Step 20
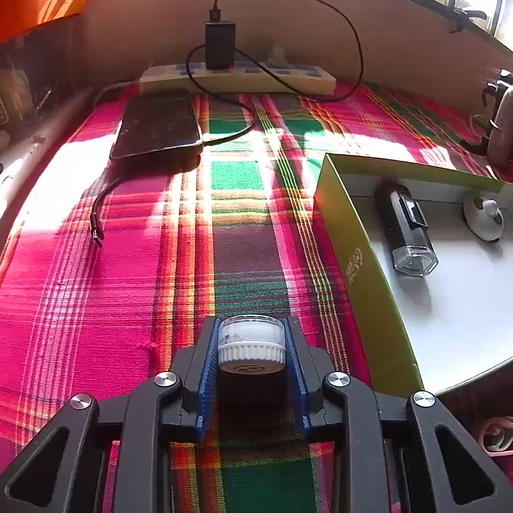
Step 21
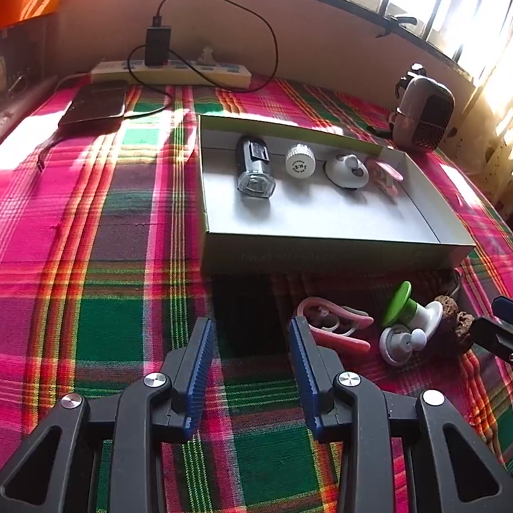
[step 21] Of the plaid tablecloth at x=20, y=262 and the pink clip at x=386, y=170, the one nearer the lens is the plaid tablecloth.
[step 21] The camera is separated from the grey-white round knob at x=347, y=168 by 0.25 metres.
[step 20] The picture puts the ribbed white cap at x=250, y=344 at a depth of 0.10 metres.
